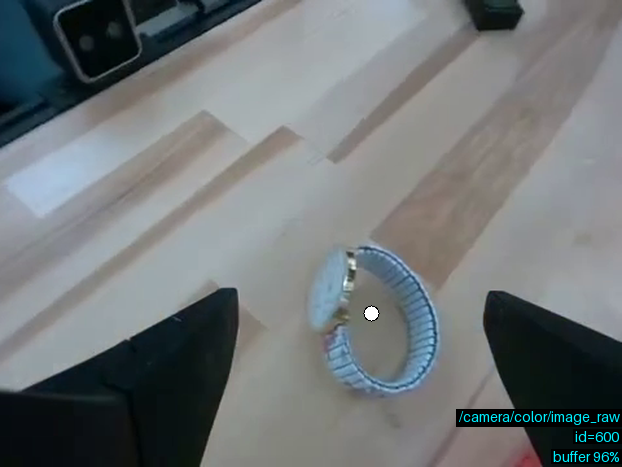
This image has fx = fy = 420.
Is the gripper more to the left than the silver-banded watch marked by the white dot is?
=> yep
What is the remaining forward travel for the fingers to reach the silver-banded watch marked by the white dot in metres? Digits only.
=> 0.086
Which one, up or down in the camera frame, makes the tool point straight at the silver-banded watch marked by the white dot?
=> down
